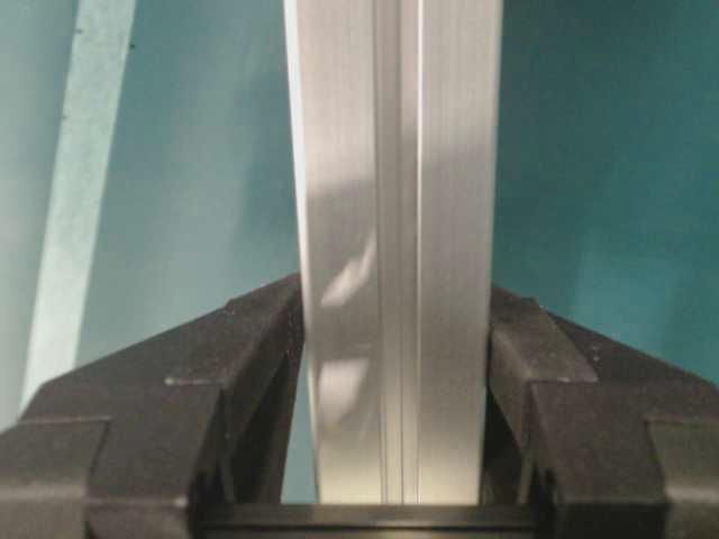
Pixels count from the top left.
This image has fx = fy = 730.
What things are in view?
Silver metal bar, black gripper fingers, teal surface, pale stripe
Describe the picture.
A grooved silver metal bar sits between two black gripper fingers, with a blue-green surface and a pale stripe behind it.
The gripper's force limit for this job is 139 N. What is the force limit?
The force limit is 139 N.
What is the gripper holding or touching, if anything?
It appears to be holding a silver metal bar between its black fingers.
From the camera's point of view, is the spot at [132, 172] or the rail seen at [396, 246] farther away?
spot at [132, 172]
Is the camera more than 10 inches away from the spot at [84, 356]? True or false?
false
